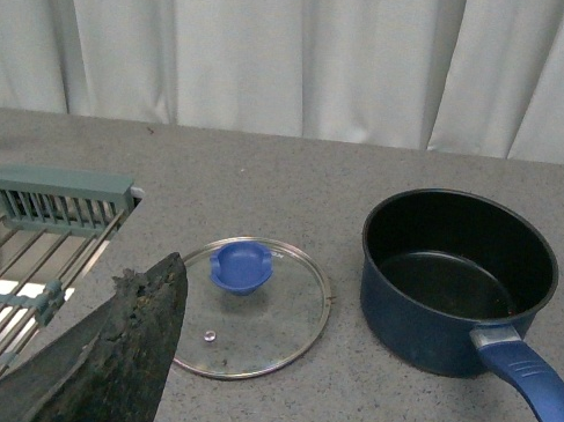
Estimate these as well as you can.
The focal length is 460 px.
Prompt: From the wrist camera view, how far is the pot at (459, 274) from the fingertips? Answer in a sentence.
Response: The pot is 0.416 m away.

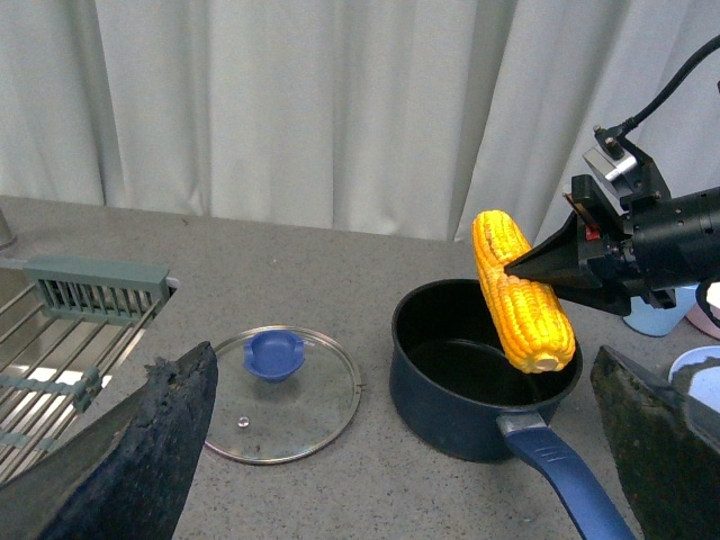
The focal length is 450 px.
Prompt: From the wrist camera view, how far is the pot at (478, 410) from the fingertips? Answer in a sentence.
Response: The pot is 0.270 m away.

